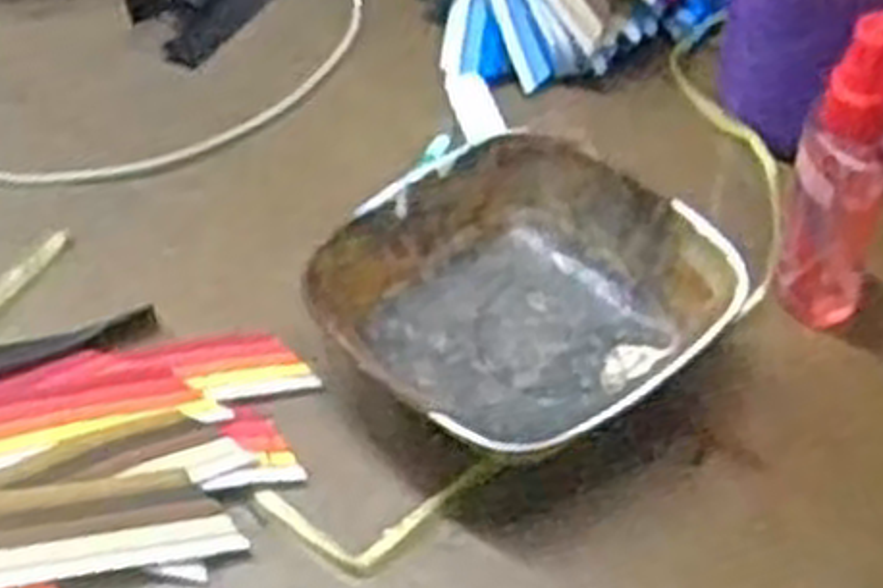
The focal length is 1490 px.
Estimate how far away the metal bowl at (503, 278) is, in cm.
52.5
